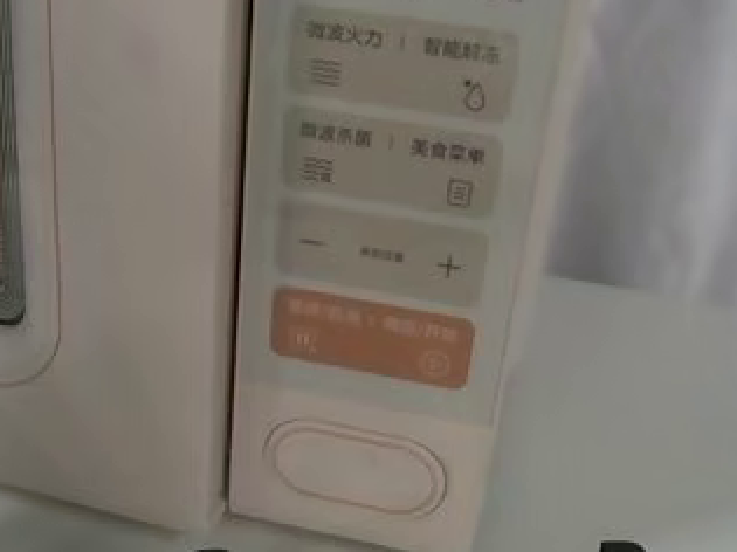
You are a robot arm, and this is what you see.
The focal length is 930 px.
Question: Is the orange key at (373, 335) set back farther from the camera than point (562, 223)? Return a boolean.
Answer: False

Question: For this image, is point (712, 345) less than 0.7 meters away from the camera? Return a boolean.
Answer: True

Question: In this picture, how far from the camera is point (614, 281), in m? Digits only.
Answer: 0.632

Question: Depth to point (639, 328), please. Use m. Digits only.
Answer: 0.487

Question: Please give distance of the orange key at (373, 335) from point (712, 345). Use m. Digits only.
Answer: 0.279

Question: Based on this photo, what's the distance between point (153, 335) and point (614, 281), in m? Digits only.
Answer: 0.421

